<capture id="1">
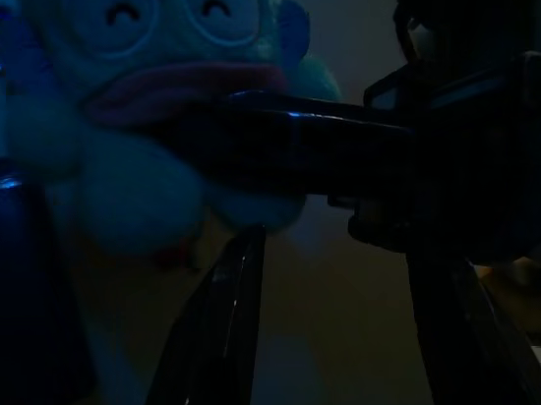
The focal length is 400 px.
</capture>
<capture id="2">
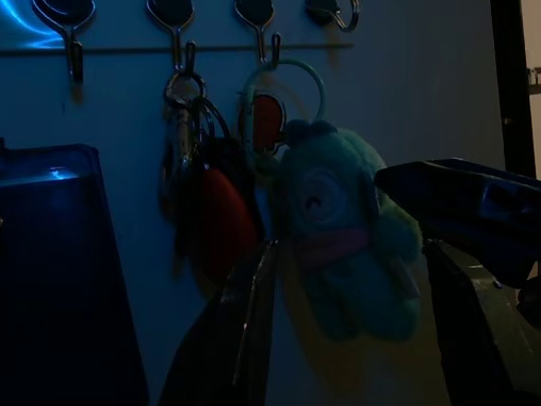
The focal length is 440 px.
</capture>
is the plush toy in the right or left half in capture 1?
left

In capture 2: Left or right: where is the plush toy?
right

